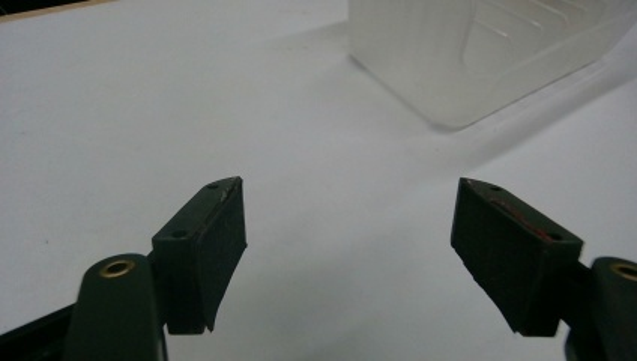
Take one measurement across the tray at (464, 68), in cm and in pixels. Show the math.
Actual size ≈ 20.4 cm
Edges: (359, 64), (589, 64)
Size in the image = 589 − 359 = 230 px
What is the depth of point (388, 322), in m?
0.151
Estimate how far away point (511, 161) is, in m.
0.216
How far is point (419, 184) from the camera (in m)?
0.203
